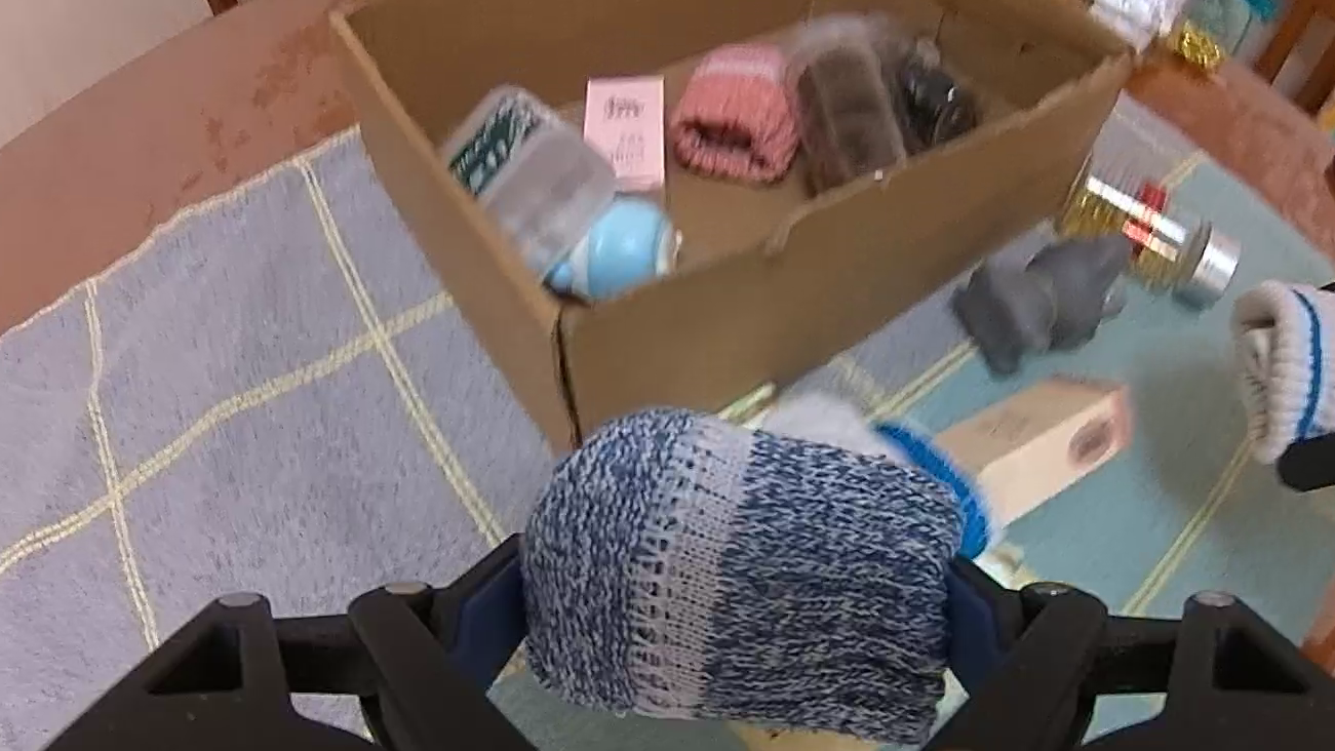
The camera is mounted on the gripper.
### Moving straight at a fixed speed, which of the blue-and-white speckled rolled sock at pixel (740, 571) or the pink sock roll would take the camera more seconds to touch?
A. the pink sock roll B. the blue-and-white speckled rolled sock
A.

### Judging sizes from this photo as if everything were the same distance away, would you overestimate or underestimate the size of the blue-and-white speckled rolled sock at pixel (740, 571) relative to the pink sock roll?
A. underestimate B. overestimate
B.

